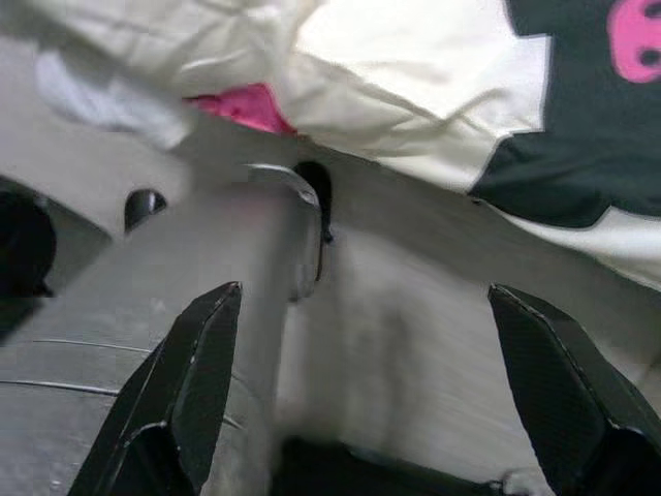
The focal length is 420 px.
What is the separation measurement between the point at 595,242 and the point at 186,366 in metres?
0.21

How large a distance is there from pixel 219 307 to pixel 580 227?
7.63 inches

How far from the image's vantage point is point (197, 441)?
80 mm

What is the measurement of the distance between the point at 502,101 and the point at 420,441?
744mm

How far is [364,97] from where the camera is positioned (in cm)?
18.6

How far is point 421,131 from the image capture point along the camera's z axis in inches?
7.55

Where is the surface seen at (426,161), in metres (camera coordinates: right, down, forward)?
(0.049, -0.041, 0.210)

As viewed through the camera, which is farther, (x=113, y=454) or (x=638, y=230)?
(x=638, y=230)

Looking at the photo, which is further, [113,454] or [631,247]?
[631,247]

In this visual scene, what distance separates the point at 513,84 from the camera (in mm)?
184

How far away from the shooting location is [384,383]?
0.74 m

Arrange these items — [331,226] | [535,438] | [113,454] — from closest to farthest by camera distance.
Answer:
[113,454] < [535,438] < [331,226]

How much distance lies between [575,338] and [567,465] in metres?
0.02

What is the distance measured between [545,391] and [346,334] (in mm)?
627

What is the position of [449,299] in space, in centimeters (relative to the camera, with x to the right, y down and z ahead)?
(19.5, 8.9, 67.3)

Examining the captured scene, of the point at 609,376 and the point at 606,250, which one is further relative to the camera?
the point at 606,250

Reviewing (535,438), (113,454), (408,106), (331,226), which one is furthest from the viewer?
(331,226)

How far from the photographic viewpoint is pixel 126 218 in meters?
0.64

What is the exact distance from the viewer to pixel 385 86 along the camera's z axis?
0.582 feet

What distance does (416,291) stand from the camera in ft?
2.20

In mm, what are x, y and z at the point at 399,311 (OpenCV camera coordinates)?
(116, 111, 685)

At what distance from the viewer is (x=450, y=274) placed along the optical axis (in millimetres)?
661
